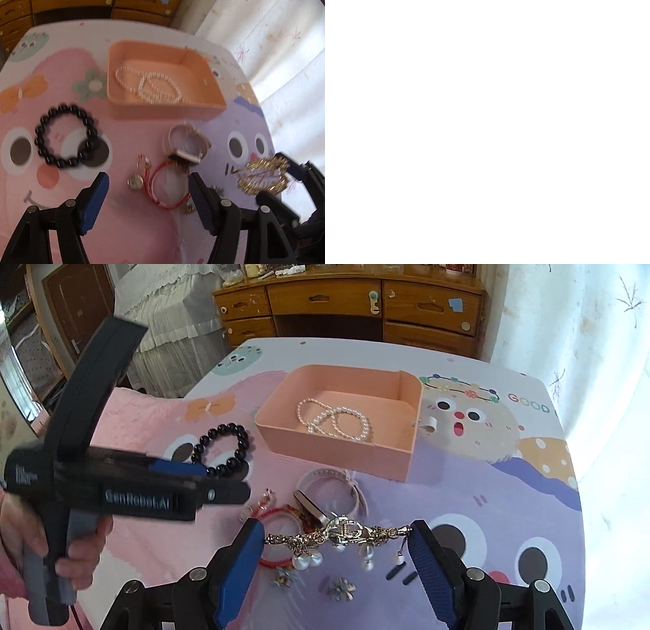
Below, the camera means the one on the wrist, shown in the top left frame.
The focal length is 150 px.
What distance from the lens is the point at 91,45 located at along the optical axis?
9.14 inches

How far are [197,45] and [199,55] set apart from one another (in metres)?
0.156

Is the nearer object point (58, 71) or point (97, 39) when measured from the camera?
point (58, 71)

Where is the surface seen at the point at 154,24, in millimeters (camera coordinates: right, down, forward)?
(-33, -640, 688)

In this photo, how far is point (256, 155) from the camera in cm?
27.9

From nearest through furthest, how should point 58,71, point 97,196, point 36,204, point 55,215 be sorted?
point 55,215 < point 97,196 < point 36,204 < point 58,71

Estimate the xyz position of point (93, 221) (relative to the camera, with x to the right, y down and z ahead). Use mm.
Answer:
(-40, 53, 66)

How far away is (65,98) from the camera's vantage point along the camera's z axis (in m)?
0.177

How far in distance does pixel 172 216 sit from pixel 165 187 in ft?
0.140

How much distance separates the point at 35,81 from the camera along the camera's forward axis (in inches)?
6.45

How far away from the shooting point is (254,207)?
228 mm

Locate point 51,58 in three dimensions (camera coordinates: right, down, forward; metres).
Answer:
(-0.207, -0.143, 0.189)

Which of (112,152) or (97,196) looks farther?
(112,152)

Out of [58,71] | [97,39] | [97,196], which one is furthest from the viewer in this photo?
[97,39]

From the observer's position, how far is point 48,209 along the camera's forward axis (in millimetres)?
57

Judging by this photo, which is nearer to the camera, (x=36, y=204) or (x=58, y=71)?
(x=36, y=204)

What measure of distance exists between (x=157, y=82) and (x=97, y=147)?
150 millimetres

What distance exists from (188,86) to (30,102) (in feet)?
0.920

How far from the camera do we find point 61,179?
13.9 cm

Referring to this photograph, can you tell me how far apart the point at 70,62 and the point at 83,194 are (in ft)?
0.784

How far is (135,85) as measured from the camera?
8.86 inches

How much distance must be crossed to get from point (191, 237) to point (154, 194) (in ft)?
0.303

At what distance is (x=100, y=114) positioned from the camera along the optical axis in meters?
0.189
